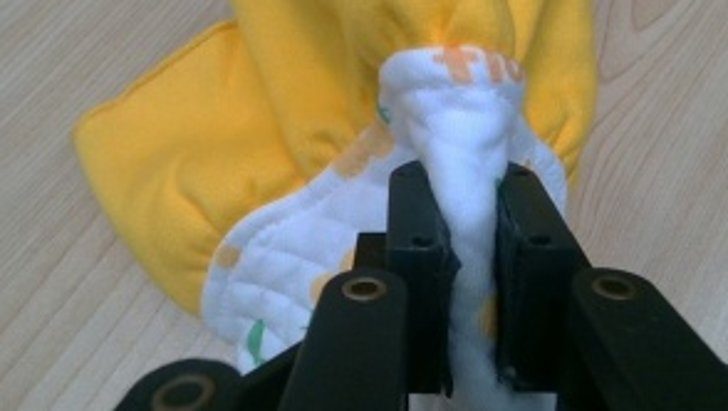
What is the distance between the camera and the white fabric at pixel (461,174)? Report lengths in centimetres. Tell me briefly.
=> Roughly 8.7 cm from the viewpoint.
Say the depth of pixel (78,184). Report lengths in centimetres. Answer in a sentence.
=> That's 20.1 cm.
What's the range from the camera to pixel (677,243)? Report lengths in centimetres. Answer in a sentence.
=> Its depth is about 18.6 cm.
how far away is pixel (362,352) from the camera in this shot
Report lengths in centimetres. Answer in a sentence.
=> Its depth is about 6.2 cm.
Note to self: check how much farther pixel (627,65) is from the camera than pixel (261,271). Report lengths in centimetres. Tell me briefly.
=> Just about 5.8 cm.
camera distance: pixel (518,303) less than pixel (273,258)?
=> Yes.
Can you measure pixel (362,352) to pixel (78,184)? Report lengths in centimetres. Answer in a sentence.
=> I'd say 17.5 cm.
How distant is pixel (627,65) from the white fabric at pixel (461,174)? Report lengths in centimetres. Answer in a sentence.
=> It comes to 15.1 cm.
